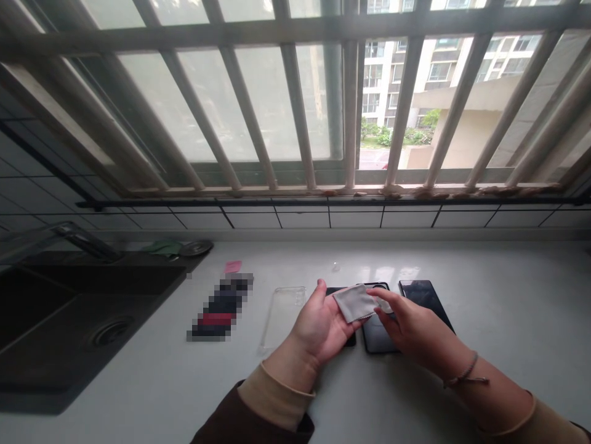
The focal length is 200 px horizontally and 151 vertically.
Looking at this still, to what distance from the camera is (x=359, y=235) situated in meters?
0.573

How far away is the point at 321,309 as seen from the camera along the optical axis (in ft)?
0.989

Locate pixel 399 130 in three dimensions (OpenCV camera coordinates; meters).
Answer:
(0.214, -0.250, 0.370)

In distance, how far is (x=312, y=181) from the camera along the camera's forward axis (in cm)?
50.7

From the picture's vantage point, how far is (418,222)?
51.1 cm

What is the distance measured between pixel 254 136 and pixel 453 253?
623 millimetres

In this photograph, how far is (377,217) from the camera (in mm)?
531

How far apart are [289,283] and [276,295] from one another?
4.3cm

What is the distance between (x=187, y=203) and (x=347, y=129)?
0.509m

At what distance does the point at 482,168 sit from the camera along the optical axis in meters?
0.377

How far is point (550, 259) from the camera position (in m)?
0.376

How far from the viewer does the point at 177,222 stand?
70.6 centimetres

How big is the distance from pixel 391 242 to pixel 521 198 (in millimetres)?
358

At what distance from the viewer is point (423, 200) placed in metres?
0.453

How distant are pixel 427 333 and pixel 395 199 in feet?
1.225

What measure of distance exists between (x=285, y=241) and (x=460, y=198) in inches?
20.60

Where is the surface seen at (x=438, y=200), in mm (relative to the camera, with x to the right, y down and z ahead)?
(367, -76, 442)

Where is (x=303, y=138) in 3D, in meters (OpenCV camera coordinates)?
(0.020, -0.237, 0.429)
